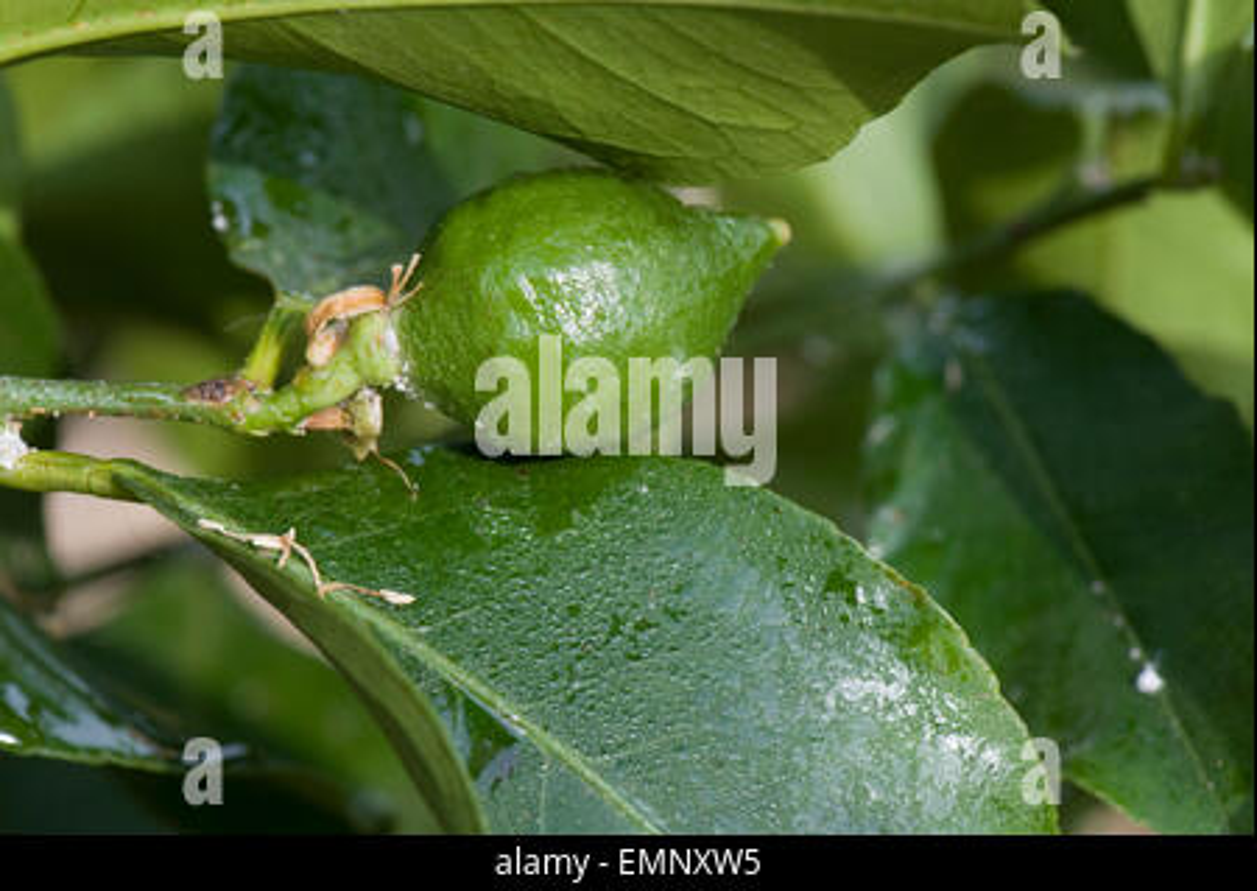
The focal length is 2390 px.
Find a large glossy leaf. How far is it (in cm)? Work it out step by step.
Pixel: (635, 643)
Opposite edges: (124, 484), (1020, 761)
Apparent span = √((1020 - 124)² + (761 - 484)²) = 938 px
Actual span ≈ 8.2 cm
Depth = focal length · actual span / apparent span = 2390 · 8.2 / 938 = 20.9 cm
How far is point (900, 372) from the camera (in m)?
0.294
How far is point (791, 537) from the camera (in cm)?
21.6
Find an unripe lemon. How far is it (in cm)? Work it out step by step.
Pixel: (574, 283)
Opposite edges: (395, 322), (786, 236)
Apparent span = √((786 - 395)² + (322 - 236)²) = 400 px
Actual span ≈ 3.6 cm
Depth = focal length · actual span / apparent span = 2390 · 3.6 / 400 = 21.5 cm
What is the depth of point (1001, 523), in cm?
26.9
